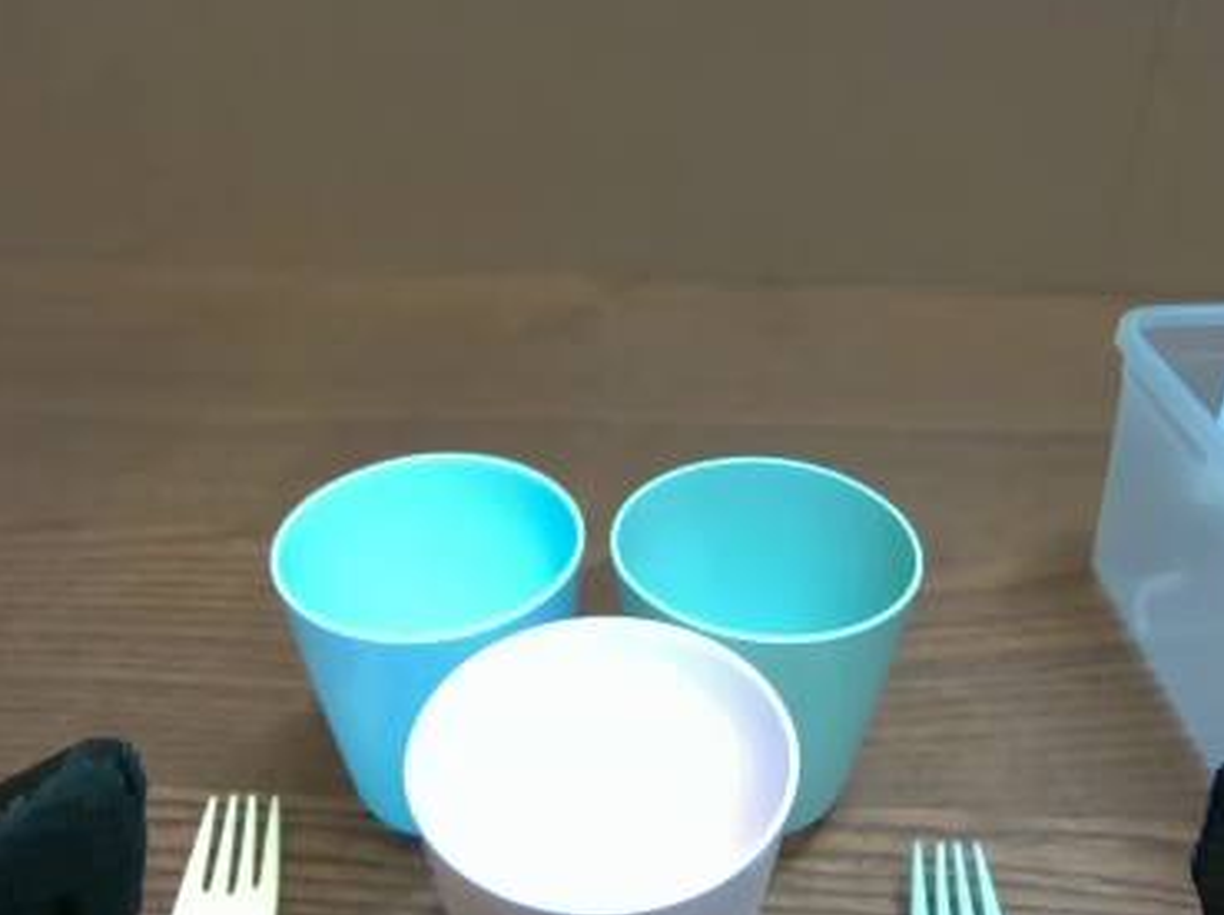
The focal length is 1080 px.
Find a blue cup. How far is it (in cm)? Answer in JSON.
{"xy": [429, 548], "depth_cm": 30.3}
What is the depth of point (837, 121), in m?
0.570
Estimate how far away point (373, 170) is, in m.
0.587
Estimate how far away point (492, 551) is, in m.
0.303
